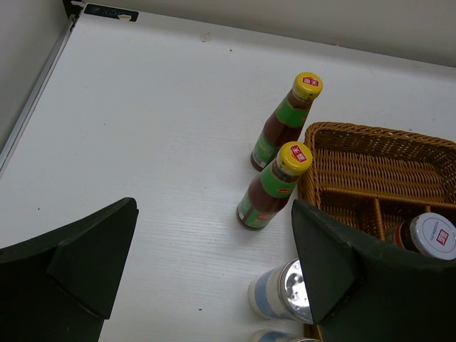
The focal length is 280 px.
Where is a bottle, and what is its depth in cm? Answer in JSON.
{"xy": [282, 128], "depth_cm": 37.3}
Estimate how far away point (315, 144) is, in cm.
49.5
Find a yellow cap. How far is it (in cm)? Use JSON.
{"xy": [295, 158], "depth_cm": 27.0}
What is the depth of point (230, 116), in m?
0.52
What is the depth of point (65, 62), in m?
0.52
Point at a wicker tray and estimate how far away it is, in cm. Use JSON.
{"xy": [374, 177], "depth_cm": 49.0}
